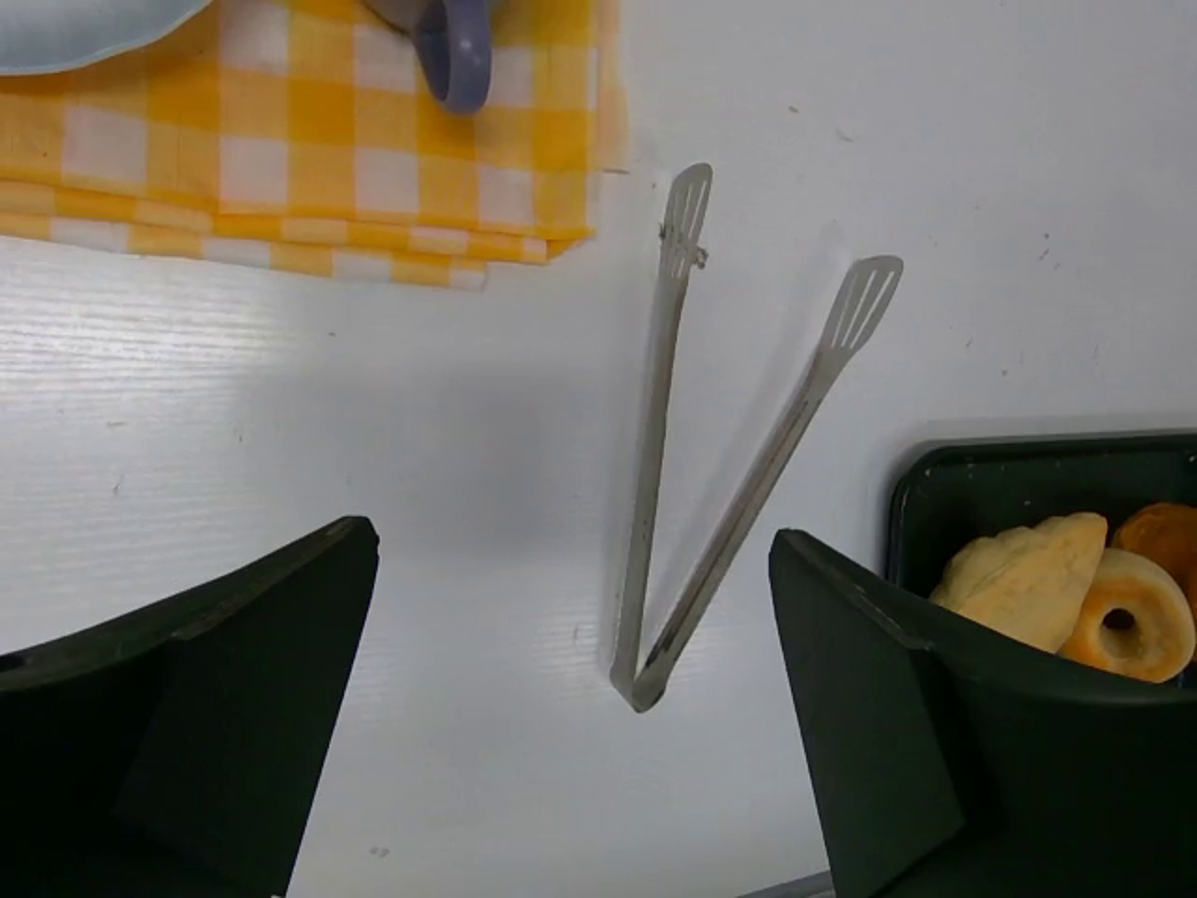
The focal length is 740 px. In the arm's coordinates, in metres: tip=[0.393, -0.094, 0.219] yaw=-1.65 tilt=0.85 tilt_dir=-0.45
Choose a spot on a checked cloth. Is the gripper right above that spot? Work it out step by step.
Checked cloth: at (283, 169)
Spot straight below the gripper: (419, 446)
Gap right in the picture ≈ -0.053 m
Gap up in the picture ≈ 0.112 m
Picture right, in the arm's axes = (cos(yaw), sin(yaw)) = (cos(-1.65), sin(-1.65)) = (-0.079, -0.997)
Picture up, in the arm's axes = (-sin(yaw), cos(yaw)) = (0.997, -0.079)
Move = gap right × picture right + gap up × picture up = -0.053 × (-0.079, -0.997) + 0.112 × (0.997, -0.079) = (0.116, 0.044) m
Goal = tip + move = (0.393, -0.094) + (0.116, 0.044) = (0.509, -0.050) m
Length of the move = √(0.116² + 0.044²) = 0.124 m
Lined up (within 0.02 m)? 0.124 ≥ 0.02, so no
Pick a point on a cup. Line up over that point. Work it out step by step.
Cup: at (453, 45)
Spot straight below the gripper: (419, 446)
Gap right in the picture ≈ 0.000 m
Gap up in the picture ≈ 0.137 m
Picture right, in the arm's axes = (cos(yaw), sin(yaw)) = (cos(-1.65), sin(-1.65)) = (-0.079, -0.997)
Picture up, in the arm's axes = (-sin(yaw), cos(yaw)) = (0.997, -0.079)
Move = gap right × picture right + gap up × picture up = 0.000 × (-0.079, -0.997) + 0.137 × (0.997, -0.079) = (0.137, -0.011) m
Goal = tip + move = (0.393, -0.094) + (0.137, -0.011) = (0.530, -0.105) m
Length of the move = √(0.137² + (-0.011)²) = 0.137 m
Lined up to begin with (within 0.02 m)? 0.137 ≥ 0.02, so no
